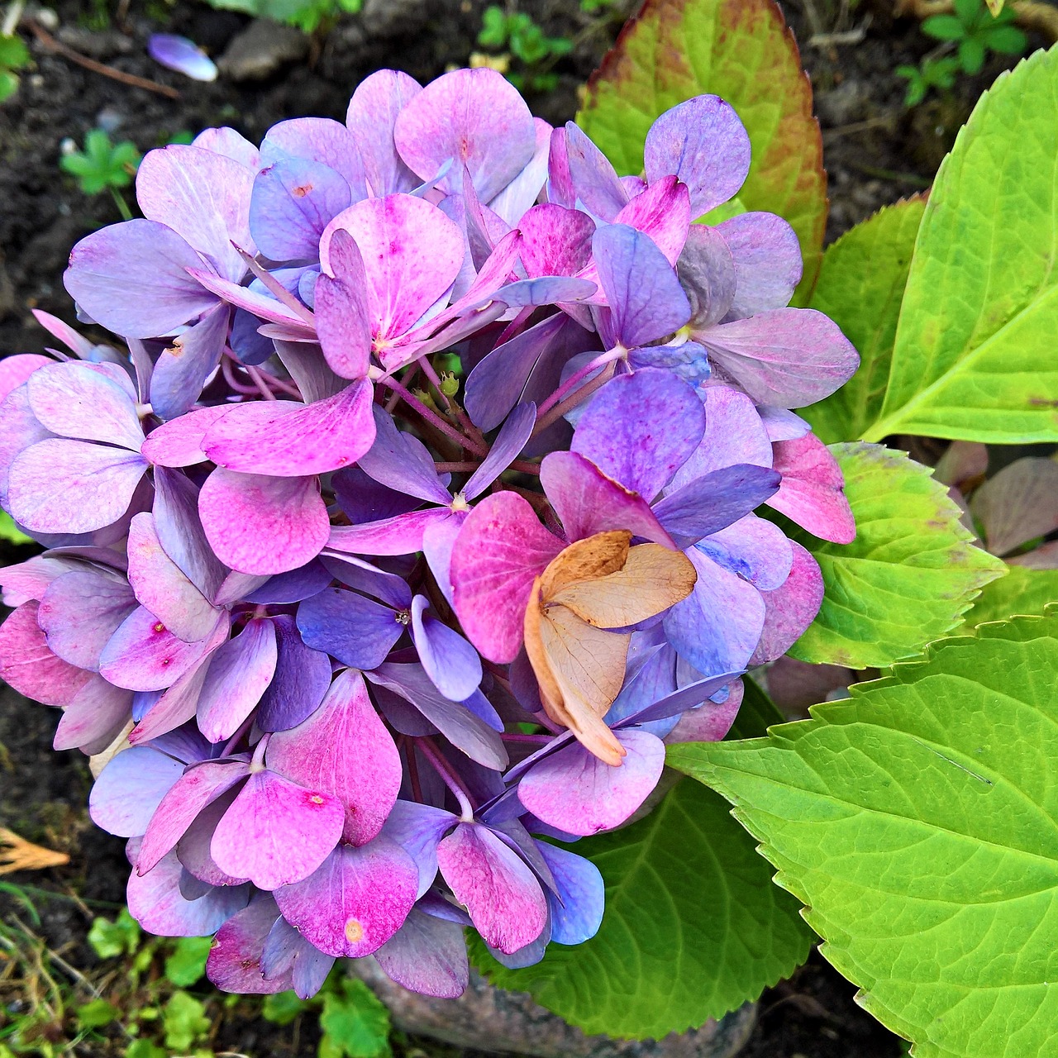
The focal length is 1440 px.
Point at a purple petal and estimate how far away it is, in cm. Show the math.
Position in the image: (344, 756)
Edges: (323, 702), (376, 833)
Size in pixels = sqrt((376 - 323)^2 + (833 - 702)^2) = 141 px
Actual size ≈ 2.2 cm
Distance = focal length * actual size / size in pixels = 1440 * 2.2 / 141 = 22.5 cm
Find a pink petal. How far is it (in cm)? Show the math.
Position in the image: (294, 434)
Edges: (205, 450), (373, 421)
Size in pixels = sqrt((373 - 205)^2 + (450 - 421)^2) = 170 px
Actual size ≈ 2.4 cm
Distance = focal length * actual size / size in pixels = 1440 * 2.4 / 170 = 20.3 cm
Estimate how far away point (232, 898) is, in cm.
24.8
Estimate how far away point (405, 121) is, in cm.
24.9
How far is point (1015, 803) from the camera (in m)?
0.249
